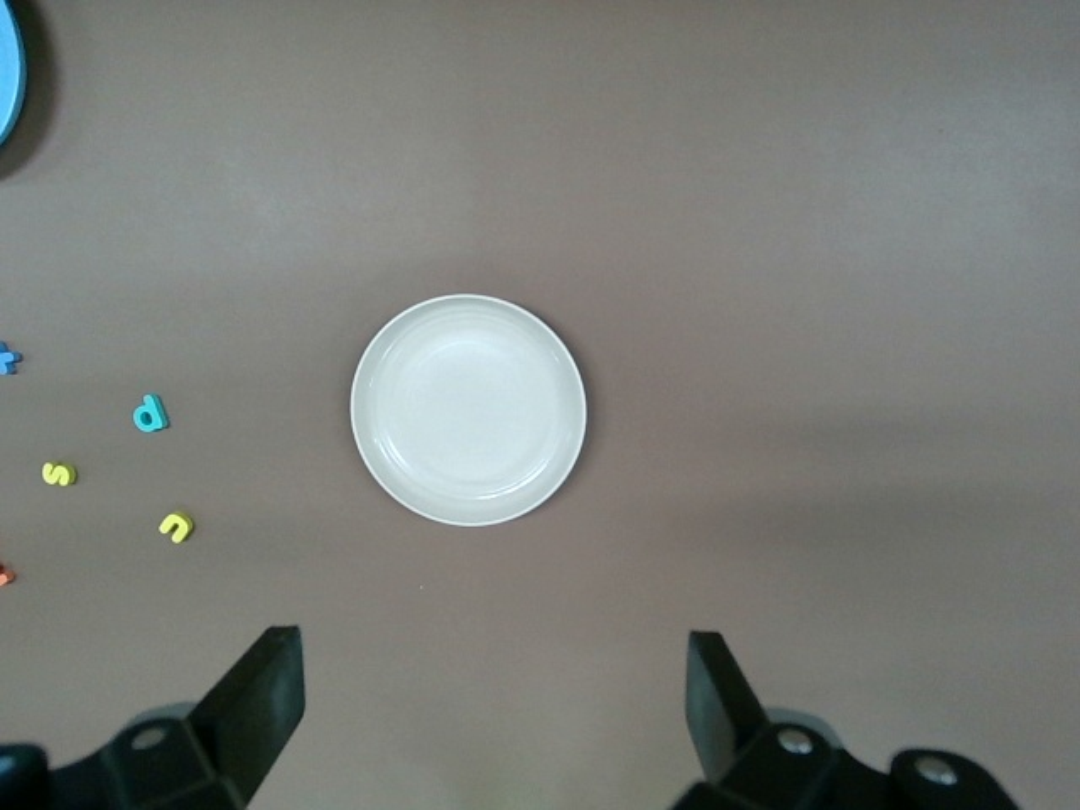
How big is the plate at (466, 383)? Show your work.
Actual span: about 19.9 cm
Opposite edges: (351, 410), (586, 410)
Span in the image = 586 - 351 = 235 px
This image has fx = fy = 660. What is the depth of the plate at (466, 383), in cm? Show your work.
Distance = focal length * actual span / span in the image = 660 * 19.9 / 235 = 55.9 cm
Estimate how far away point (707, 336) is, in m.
0.55
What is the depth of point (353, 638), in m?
0.62
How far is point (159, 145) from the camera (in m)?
0.54
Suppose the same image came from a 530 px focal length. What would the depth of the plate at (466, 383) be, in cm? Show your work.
Distance = focal length * actual span / span in the image = 530 * 19.9 / 235 = 44.9 cm
